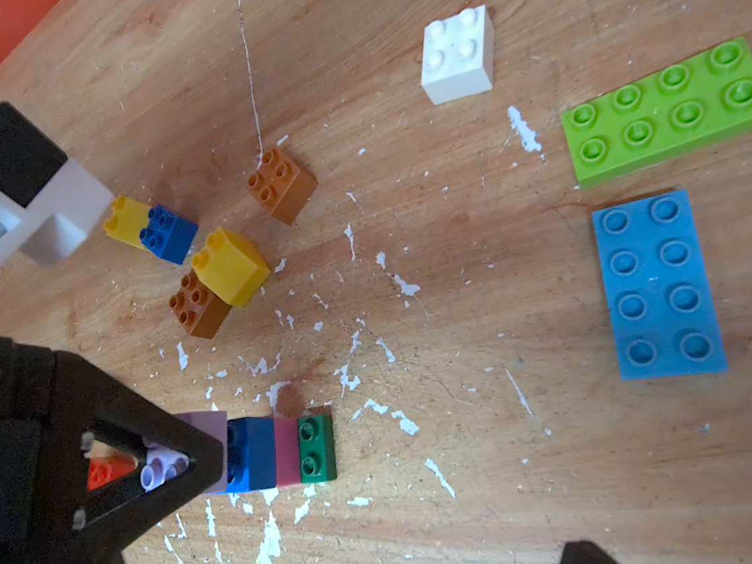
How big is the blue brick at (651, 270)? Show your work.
Actual size ≈ 6.4 cm
Opposite edges: (636, 201), (675, 375)
Size in the image = sqrt((675 - 636)^2 + (375 - 201)^2) = 178 px
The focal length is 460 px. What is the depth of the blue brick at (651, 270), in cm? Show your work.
Distance = focal length * actual size / size in the image = 460 * 6.4 / 178 = 16.5 cm
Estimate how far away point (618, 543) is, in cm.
17.0
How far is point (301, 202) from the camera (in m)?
0.286
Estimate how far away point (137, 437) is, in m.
0.181
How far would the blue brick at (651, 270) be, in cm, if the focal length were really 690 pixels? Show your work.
Distance = focal length * actual size / size in the image = 690 * 6.4 / 178 = 24.8 cm
